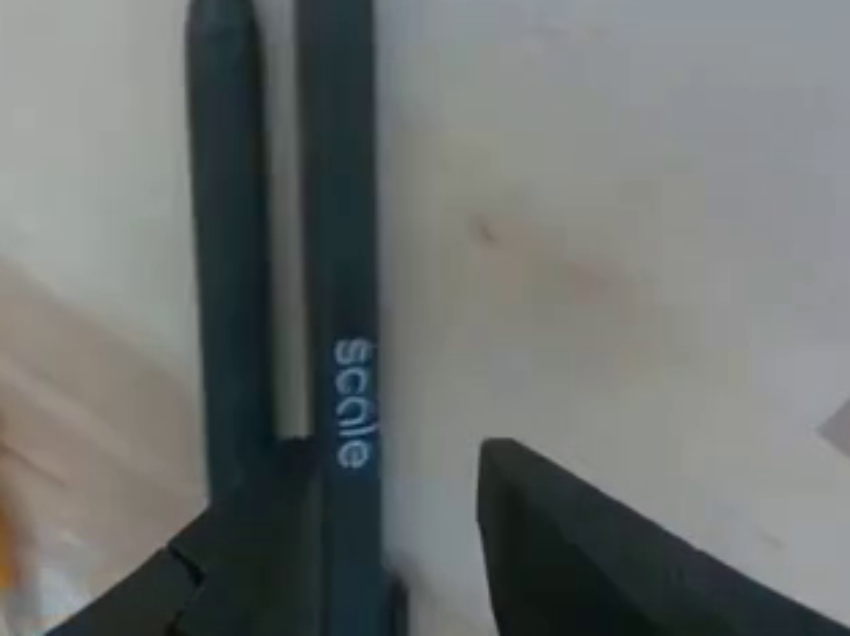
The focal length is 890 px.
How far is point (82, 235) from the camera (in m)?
0.127
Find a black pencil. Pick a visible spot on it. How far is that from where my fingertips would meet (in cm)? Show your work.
Where the fingertips would meet: at (402, 470), depth ≈ 10.9 cm
Black pencil: at (221, 47), depth ≈ 11.1 cm
Forward = object depth - fingertip depth = 11.1 - 10.9 = 0.2 cm
Right of the fingertips ≈ -2.3 cm
Down from the fingertips ≈ -5.3 cm
Distance = √(forward² + right² + down²) = √(0.2² + (-2.3)² + (-5.3)²) = 5.8 cm
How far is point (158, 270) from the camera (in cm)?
12.6
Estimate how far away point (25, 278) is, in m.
0.130
